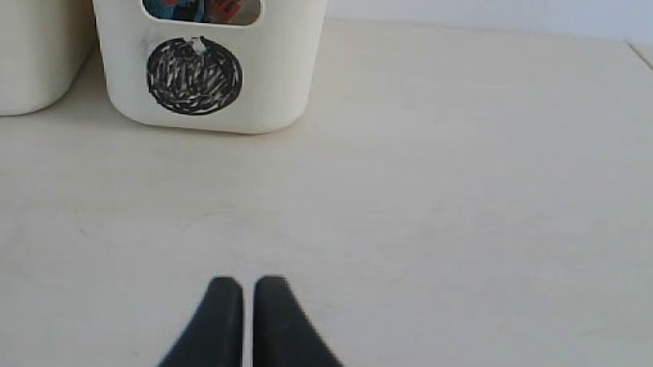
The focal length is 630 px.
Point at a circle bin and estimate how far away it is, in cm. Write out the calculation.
Pixel: (264, 59)
Opposite edges: (95, 1), (326, 1)
Size in pixels = 326 - 95 = 231 px
Physical size ≈ 15.6 cm
Depth = focal length × physical size / size in pixels = 630 × 15.6 / 231 = 42.5 cm
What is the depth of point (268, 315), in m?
0.100
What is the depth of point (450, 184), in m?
0.443
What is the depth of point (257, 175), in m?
0.440
